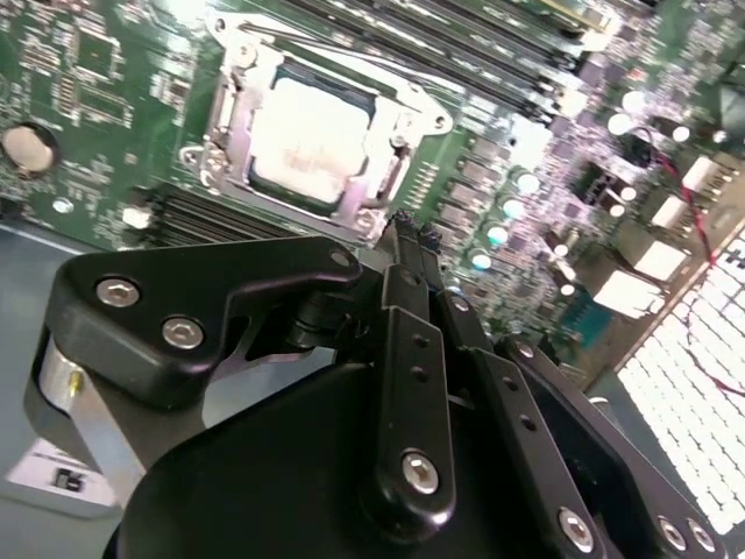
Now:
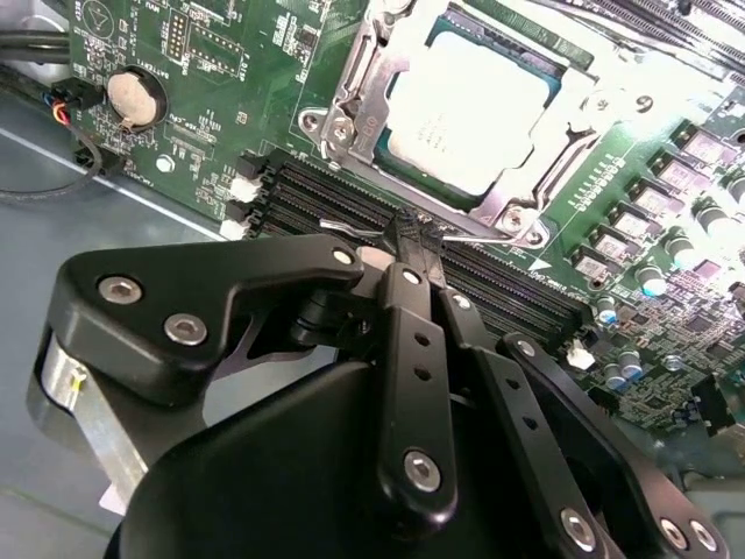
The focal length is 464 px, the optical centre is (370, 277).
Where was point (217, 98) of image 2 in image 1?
[106, 144]
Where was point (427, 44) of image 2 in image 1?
[272, 88]
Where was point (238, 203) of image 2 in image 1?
[132, 230]
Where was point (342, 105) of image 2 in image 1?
[215, 141]
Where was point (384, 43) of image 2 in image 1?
[240, 90]
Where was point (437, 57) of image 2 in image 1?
[281, 97]
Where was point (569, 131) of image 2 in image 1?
[392, 145]
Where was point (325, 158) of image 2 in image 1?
[206, 186]
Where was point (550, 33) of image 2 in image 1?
[361, 75]
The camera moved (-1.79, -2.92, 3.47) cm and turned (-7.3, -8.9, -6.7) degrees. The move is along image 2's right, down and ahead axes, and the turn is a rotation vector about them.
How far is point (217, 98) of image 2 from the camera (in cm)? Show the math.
In image 1: (106, 144)
Lens distortion: small
Without the rotation = (106, 144) rotated by (7.3, 8.9, 6.7) degrees = (204, 64)
Disparity in y = 64 - 98 = -34 px
Pixels from centre = 64 - 277 = -213 px
Depth = (focal length * move down - pixels from centre * move ahead) / disparity = (464 * (-2.92) - (-213) * 3.47) / (-34) = (-1354.88 - (-739.11)) / (-34) = -615.77 / (-34) = 18.1 cm
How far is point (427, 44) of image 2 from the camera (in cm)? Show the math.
In image 1: (272, 88)
Lens distortion: small
Without the rotation = (272, 88) rotated by (7.3, 8.9, 6.7) degrees = (369, 12)
Disparity in x = 369 - 427 = -58 px
Pixels from centre = 369 - 370 = -1 px
Depth = (focal length * move right - pixels from centre * move ahead) / disparity = (464 * (-1.79) - (-1) * 3.47) / (-58) = (-830.56 - (-3.47)) / (-58) = -827.09 / (-58) = 14.3 cm
